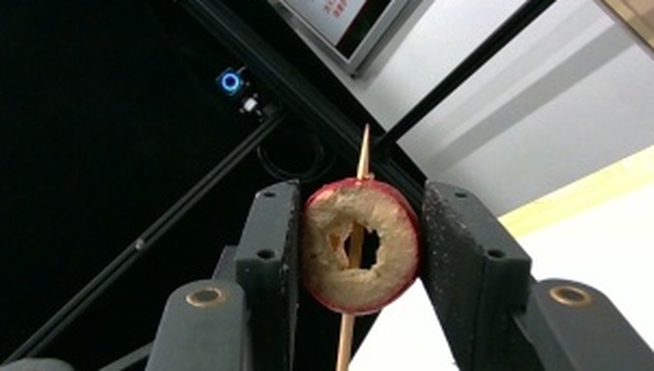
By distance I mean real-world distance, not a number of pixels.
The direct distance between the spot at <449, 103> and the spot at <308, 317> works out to 0.88 m.
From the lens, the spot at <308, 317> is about 1.42 m away.
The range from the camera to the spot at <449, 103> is 1.66 m.
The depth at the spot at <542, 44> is 1.37 m.
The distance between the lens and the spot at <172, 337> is 0.06 m.
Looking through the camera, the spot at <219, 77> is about 1.60 m away.
